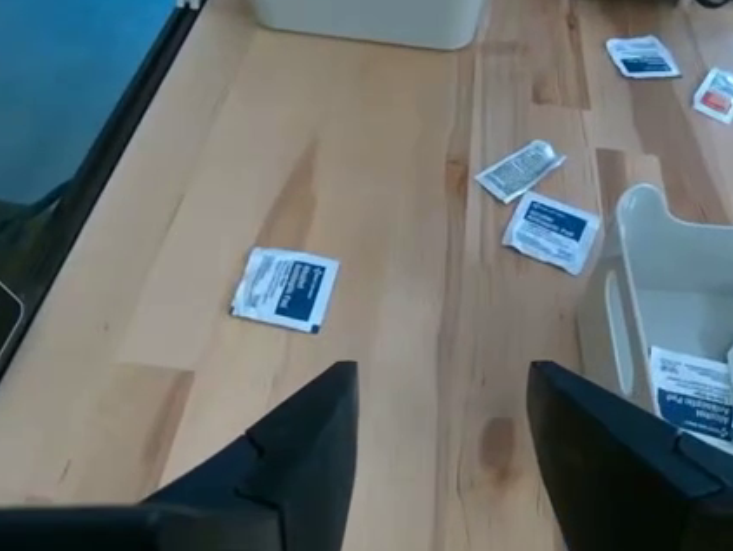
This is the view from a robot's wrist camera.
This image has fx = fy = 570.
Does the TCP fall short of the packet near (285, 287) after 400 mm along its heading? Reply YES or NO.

NO

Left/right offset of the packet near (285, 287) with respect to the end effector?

In the left-right direction, the packet near (285, 287) is displaced from the claw by 74 mm left.

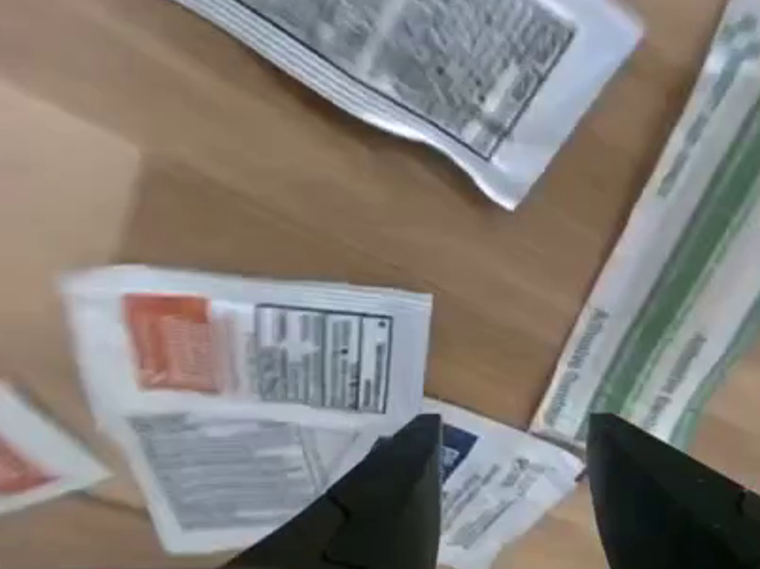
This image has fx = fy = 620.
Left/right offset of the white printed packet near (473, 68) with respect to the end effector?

In the left-right direction, the white printed packet near (473, 68) is displaced from the claw by 9 mm left.

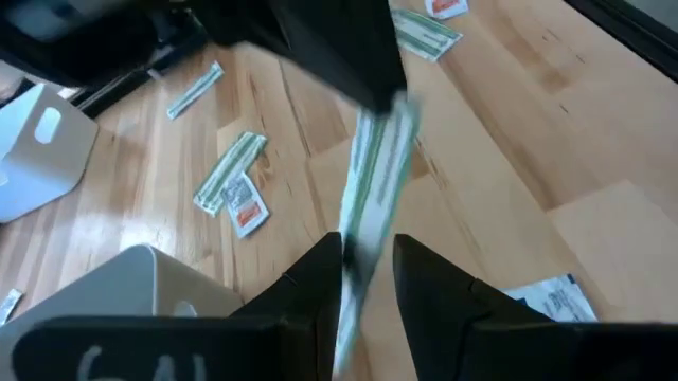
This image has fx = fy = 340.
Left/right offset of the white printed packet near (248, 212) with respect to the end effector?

In the left-right direction, the white printed packet near (248, 212) is displaced from the claw by 91 mm left.

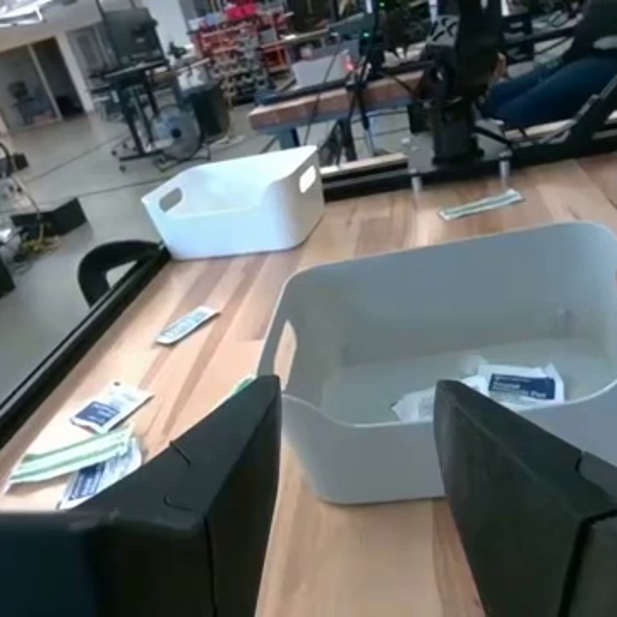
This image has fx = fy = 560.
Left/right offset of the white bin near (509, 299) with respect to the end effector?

In the left-right direction, the white bin near (509, 299) is displaced from the claw by 115 mm right.

